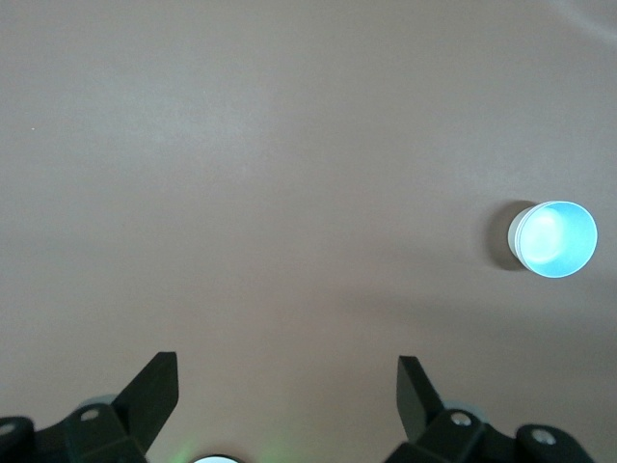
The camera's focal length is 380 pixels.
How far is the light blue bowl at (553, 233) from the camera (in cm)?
54.8
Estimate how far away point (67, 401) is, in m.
0.672
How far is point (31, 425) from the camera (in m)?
0.105
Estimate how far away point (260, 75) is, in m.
0.591
